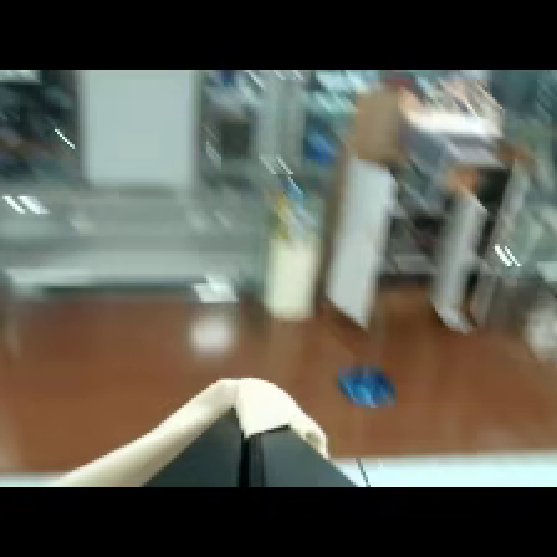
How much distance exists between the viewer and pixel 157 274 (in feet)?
4.778

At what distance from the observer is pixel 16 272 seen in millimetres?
1418
